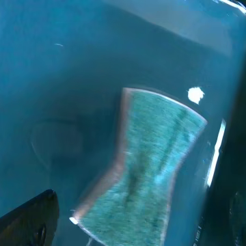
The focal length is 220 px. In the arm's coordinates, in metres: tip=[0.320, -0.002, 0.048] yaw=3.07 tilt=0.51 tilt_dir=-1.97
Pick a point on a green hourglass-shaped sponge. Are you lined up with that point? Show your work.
Green hourglass-shaped sponge: at (145, 164)
Spot straight below the gripper: (132, 181)
Gap right in the image: about 0.007 m
Gap up in the image: about 0.011 m
Image right, in the arm's axes = (cos(yaw), sin(yaw)) = (cos(3.07), sin(3.07)) = (-0.997, 0.072)
Image up, in the arm's axes = (-sin(yaw), cos(yaw)) = (-0.072, -0.997)
Move = gap right * image right + gap up * image up = 0.007 * (-0.997, 0.072) + 0.011 * (-0.072, -0.997) = (-0.008, -0.010) m
Target = tip + move = (0.320, -0.002) + (-0.008, -0.010) = (0.312, -0.012) m
Distance to move = sqrt((-0.008)^2 + (-0.010)^2) = 0.013 m
Lined up (within 0.02 m)? 0.013 < 0.02, so yes
